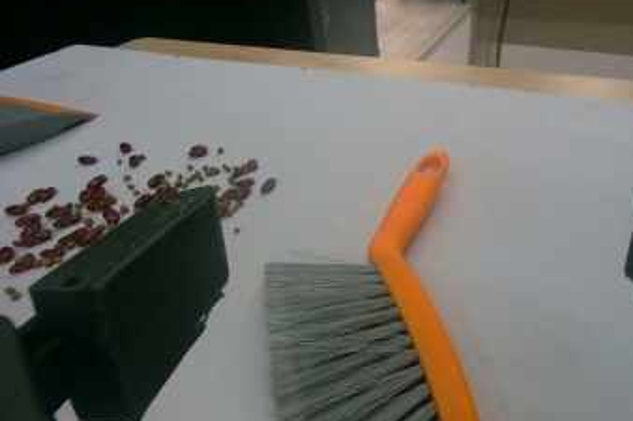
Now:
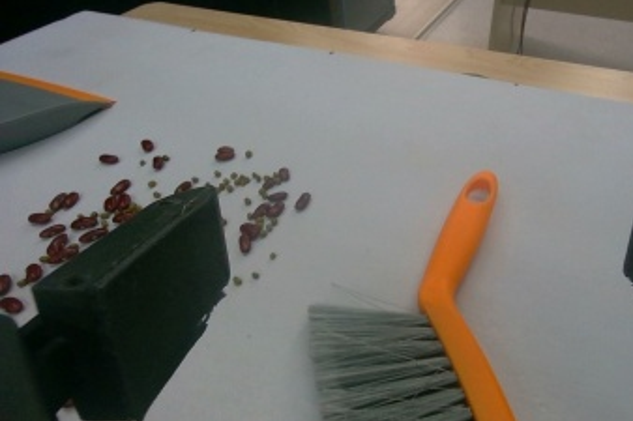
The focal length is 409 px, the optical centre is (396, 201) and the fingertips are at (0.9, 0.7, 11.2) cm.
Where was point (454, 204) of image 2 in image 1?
[407, 178]
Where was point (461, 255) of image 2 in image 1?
[412, 217]
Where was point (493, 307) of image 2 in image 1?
[442, 262]
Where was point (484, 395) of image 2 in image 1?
[425, 329]
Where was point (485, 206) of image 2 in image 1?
[436, 177]
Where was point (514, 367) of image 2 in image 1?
[459, 310]
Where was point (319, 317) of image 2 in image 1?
[274, 270]
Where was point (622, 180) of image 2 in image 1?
[569, 157]
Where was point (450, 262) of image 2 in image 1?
[401, 224]
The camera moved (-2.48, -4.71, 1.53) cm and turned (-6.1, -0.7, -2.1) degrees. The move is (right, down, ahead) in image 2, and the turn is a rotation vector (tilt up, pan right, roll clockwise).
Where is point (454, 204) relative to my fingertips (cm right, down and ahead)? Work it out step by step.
Same point in image 1: (407, 178)
Lens distortion: small
With the camera's turn undone = (407, 178) rotated by (6.1, 0.7, 2.1) degrees = (414, 134)
Disparity in y = 134 - 204 = -70 px
Pixels from centre = 134 - 201 = -67 px
Depth = (focal length * move down - pixels from centre * move ahead) / disparity = (409 * (-4.71) - (-67) * 1.53) / (-70) = (-1926.39 - (-102.51)) / (-70) = -1823.88 / (-70) = 26.1 cm
Right of the camera = (x - centre x) * depth / focal length = (454 - 396) * 26.1 / 409 = 3.7 cm
Down from the camera = (y - centre y) * depth / focal length = (204 - 201) * 26.1 / 409 = 0.2 cm
Offset = (right, down, depth) - fingertips = (3.7, 0.2, 26.1) - (0.9, 0.7, 11.2) = (2.8, -0.5, 14.9) cm
Between the fingers? no
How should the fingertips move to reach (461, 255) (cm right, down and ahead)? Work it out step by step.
Same point in image 1: (412, 217)
Lens distortion: small
With the camera's turn undone = (412, 217) rotated by (6.1, 0.7, 2.1) degrees = (417, 174)
Disparity in y = 174 - 255 = -81 px
Pixels from centre = 174 - 201 = -27 px
Depth = (focal length * move down - pixels from centre * move ahead) / disparity = (409 * (-4.71) - (-27) * 1.53) / (-81) = (-1926.39 - (-41.31)) / (-81) = -1885.08 / (-81) = 23.3 cm
Right of the camera = (x - centre x) * depth / focal length = (461 - 396) * 23.3 / 409 = 3.7 cm
Down from the camera = (y - centre y) * depth / focal length = (255 - 201) * 23.3 / 409 = 3.1 cm
Offset = (right, down, depth) - fingertips = (3.7, 3.1, 23.3) - (0.9, 0.7, 11.2) = (2.8, 2.4, 12.1) cm
Between the fingers? no
